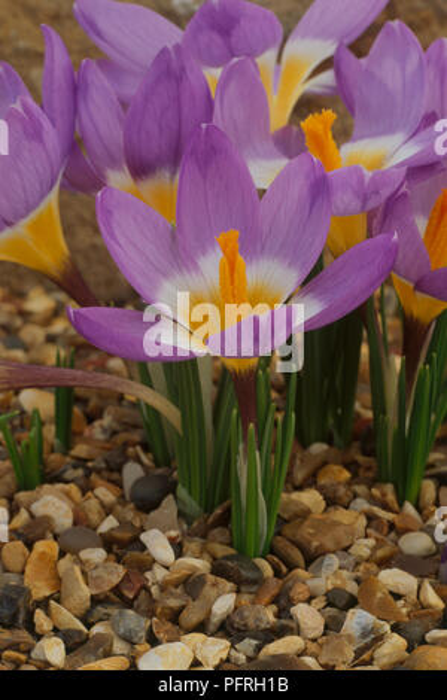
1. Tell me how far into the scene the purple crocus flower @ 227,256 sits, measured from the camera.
Approx. 26.7 cm
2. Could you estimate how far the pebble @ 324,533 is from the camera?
Approx. 31.6 cm
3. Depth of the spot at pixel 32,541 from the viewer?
Approx. 31.9 cm
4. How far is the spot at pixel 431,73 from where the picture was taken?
Approx. 30.4 cm
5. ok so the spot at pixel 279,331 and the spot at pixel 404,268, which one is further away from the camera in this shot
The spot at pixel 404,268
